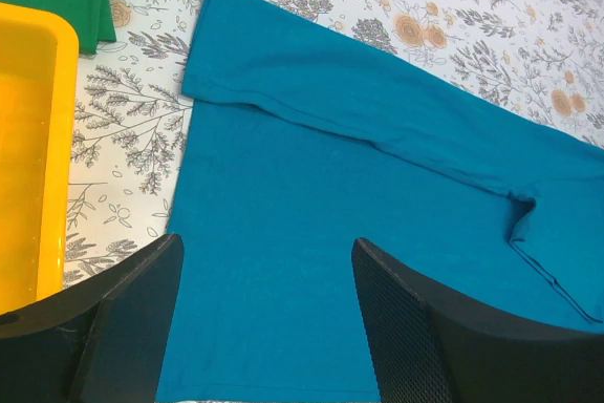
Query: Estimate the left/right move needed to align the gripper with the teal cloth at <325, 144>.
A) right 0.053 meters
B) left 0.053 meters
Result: A
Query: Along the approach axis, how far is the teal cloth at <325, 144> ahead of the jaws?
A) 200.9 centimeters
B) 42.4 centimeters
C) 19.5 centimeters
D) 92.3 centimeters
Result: C
